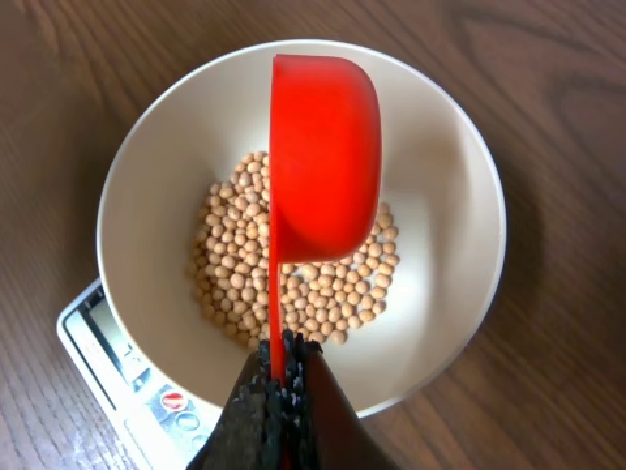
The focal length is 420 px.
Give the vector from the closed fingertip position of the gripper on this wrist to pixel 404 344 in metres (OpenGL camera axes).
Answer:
(0.049, -0.013, -0.095)

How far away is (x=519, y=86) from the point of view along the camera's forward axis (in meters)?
0.30

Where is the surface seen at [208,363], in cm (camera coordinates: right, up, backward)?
(-4.6, -5.6, -18.1)

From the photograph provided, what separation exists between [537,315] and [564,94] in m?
0.15

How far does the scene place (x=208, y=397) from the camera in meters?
0.15

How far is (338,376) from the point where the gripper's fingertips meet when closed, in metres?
0.10

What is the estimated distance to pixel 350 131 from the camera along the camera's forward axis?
0.337 ft

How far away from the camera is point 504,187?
0.28m

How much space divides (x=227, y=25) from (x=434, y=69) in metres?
0.16

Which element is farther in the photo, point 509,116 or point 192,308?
point 509,116

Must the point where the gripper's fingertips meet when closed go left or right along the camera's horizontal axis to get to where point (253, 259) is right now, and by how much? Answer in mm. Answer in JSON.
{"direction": "left", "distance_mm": 22}

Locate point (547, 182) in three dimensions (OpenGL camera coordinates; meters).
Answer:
(0.148, 0.034, -0.283)

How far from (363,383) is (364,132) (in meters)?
0.11

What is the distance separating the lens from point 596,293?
0.26 m

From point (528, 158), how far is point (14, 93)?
383mm

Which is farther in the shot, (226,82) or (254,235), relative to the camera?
(254,235)

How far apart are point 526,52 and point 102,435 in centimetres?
37.8

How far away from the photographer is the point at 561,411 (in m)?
0.24

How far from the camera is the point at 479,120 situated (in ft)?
0.97

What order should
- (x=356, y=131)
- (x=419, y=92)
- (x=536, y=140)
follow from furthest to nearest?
(x=536, y=140), (x=419, y=92), (x=356, y=131)

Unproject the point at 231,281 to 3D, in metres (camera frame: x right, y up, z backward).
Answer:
(-0.043, -0.024, -0.220)

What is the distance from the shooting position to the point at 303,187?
0.10 metres

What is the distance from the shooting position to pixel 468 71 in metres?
0.31

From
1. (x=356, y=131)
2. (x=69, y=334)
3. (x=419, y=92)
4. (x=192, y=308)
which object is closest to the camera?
(x=356, y=131)

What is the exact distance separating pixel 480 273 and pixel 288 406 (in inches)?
4.73

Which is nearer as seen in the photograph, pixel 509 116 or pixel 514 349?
pixel 514 349

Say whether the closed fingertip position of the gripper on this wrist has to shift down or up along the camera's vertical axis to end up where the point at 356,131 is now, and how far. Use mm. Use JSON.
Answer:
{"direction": "up", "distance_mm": 59}
